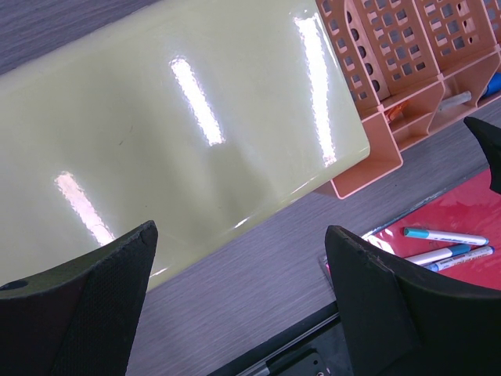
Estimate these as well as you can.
### Would a sideways shift to the camera's right take the gripper away from or toward the red notebook at pixel x=468, y=209?
toward

### Is the right half of the image free of the red notebook at pixel x=468, y=209?
no

